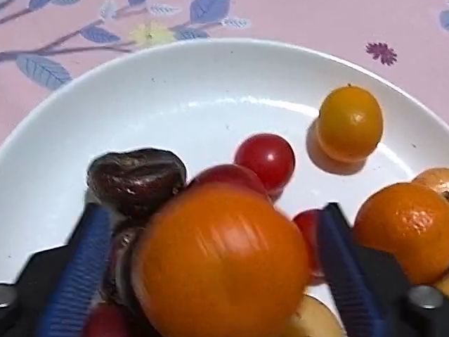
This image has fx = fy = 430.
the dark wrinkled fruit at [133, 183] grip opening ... 4 cm.
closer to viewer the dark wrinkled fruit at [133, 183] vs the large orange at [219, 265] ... The large orange.
